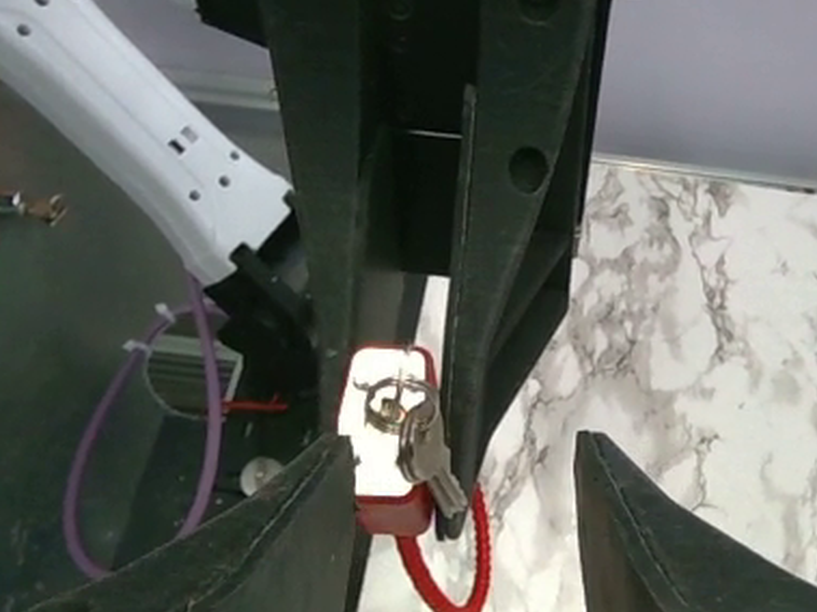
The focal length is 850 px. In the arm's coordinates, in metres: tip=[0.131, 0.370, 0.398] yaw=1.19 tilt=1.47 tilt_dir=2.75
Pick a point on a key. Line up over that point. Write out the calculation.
Key: at (423, 449)
Spot straight below the gripper: (456, 523)
Offset right in the picture: about -0.007 m
Offset up in the picture: about 0.008 m
Picture right, in the arm's axes = (cos(yaw), sin(yaw)) = (cos(1.19), sin(1.19)) = (0.372, 0.928)
Picture up, in the arm's axes = (-sin(yaw), cos(yaw)) = (-0.928, 0.372)
Move = offset right * picture right + offset up * picture up = -0.007 * (0.372, 0.928) + 0.008 * (-0.928, 0.372) = (-0.010, -0.004) m
New position = tip + move = (0.131, 0.370) + (-0.010, -0.004) = (0.121, 0.366) m
Distance to move = sqrt((-0.010)^2 + (-0.004)^2) = 0.011 m
Lined up to begin with (within 0.02 m)? 0.011 < 0.02, so yes
